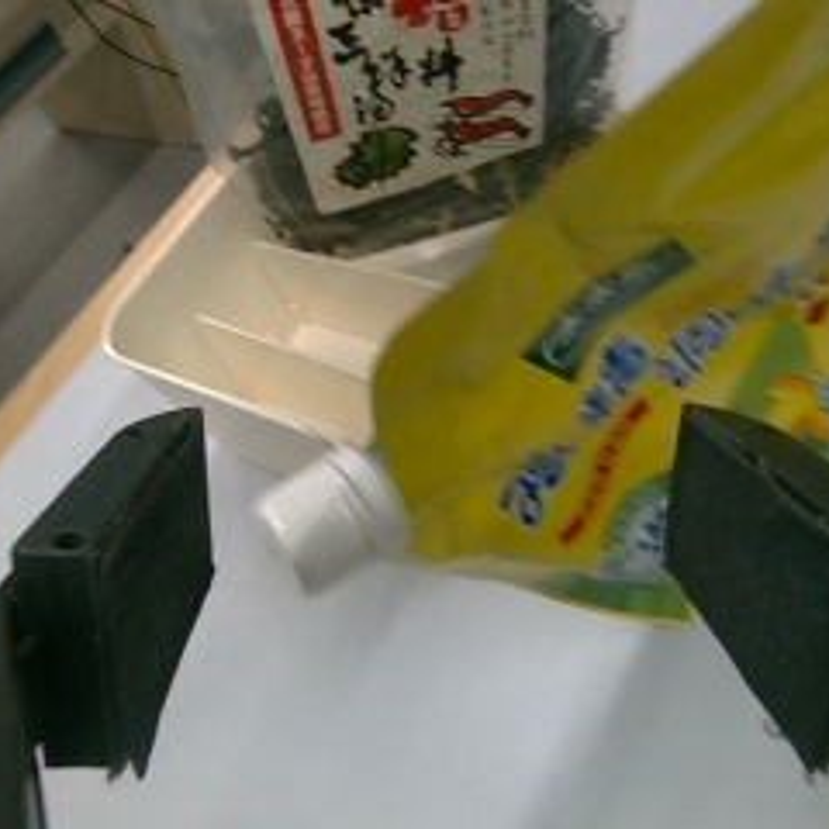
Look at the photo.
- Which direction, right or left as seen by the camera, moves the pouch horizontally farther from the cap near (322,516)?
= right
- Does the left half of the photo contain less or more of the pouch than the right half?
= less
